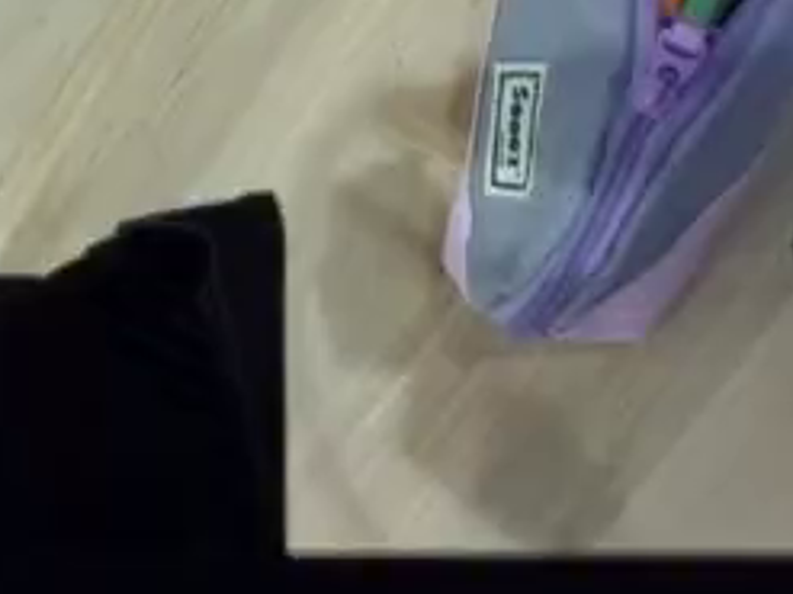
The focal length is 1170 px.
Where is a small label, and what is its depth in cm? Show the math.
Location: (518, 78)
Opposite edges: (509, 193), (519, 65)
Apparent span = sqrt((519 - 509)^2 + (193 - 65)^2) = 128 px
Physical span ≈ 3.7 cm
Distance from the camera = focal length * physical span / apparent span = 1170 * 3.7 / 128 = 33.8 cm
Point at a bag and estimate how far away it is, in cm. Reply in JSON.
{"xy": [640, 94], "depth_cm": 28.9}
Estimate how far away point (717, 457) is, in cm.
37.2
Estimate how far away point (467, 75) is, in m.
0.399
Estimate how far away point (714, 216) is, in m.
0.356
